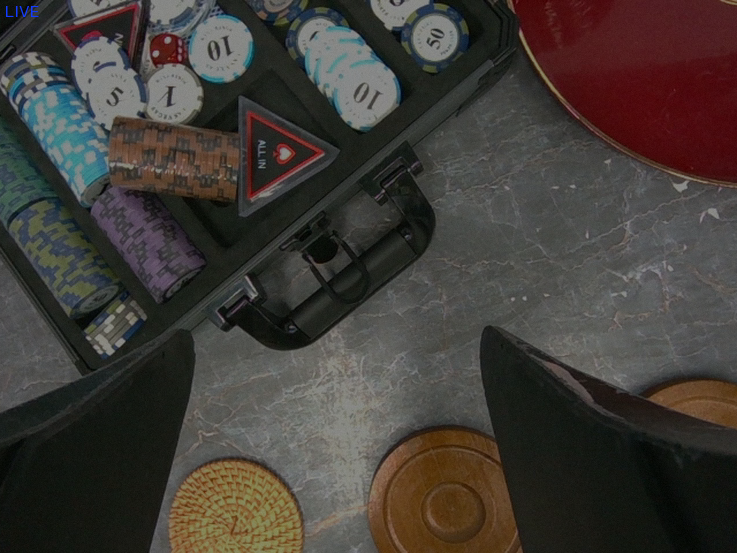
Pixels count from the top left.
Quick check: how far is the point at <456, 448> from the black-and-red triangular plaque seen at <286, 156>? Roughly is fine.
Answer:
21 cm
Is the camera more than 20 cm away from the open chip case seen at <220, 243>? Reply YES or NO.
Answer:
YES
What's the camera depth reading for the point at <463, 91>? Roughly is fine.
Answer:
29 cm
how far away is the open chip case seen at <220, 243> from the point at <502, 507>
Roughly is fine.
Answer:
24 cm
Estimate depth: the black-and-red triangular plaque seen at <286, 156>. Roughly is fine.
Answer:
29 cm
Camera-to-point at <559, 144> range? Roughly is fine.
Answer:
33 cm
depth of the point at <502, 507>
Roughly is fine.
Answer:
32 cm
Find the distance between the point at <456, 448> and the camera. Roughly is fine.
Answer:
32 cm
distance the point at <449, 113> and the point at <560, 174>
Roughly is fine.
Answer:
8 cm
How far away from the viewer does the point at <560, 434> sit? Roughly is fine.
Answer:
10 cm
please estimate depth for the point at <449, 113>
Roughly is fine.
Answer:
30 cm
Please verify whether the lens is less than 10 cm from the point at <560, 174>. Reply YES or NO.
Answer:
NO
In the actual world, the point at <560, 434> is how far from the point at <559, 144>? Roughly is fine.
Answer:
27 cm
